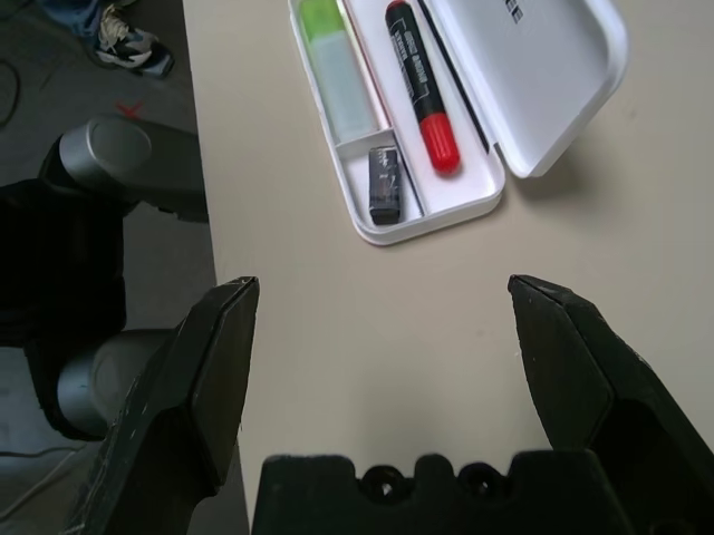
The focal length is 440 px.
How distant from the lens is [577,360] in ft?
0.289

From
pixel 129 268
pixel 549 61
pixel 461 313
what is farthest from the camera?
pixel 129 268

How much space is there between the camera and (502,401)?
21.4 centimetres

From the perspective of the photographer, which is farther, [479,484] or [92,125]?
[92,125]

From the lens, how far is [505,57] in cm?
22.9

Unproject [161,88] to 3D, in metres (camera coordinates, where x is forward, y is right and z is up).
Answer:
(1.295, -0.560, 0.527)

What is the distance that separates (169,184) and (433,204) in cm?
33.3

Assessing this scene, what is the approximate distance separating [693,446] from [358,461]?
6.69 inches

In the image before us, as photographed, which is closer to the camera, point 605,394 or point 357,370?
point 605,394

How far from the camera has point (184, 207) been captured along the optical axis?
51.9 cm

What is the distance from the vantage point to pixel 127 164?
437 millimetres

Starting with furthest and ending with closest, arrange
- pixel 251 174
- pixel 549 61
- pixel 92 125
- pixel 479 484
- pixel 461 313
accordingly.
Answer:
pixel 92 125
pixel 251 174
pixel 461 313
pixel 549 61
pixel 479 484

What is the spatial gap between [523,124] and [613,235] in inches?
3.04

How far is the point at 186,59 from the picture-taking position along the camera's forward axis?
131.8 cm

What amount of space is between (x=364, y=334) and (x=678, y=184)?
0.188 m

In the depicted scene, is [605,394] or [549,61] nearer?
[605,394]

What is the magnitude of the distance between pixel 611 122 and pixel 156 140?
0.416 m

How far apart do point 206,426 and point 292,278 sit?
170mm

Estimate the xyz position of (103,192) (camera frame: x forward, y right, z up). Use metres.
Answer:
(0.441, -0.249, 0.075)

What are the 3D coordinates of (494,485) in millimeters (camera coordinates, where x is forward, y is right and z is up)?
(60, 20, -30)

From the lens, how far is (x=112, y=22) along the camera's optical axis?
4.269ft

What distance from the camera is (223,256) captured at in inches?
10.23

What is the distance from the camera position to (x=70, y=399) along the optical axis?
0.359 m
